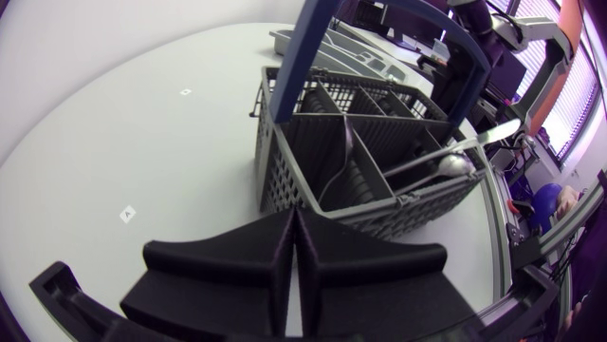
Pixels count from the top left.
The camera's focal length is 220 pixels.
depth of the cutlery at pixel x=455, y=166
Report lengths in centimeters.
It's 18.1 centimeters away.

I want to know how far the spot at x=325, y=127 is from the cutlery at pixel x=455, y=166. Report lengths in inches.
Looks like 5.9 inches.

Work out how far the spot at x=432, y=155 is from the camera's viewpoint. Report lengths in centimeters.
It's roughly 19.5 centimeters from the lens.

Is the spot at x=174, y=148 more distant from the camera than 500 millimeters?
no

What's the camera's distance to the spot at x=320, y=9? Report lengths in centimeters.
Close to 10.0 centimeters.

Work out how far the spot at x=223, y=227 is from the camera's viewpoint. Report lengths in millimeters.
194 millimeters or so.

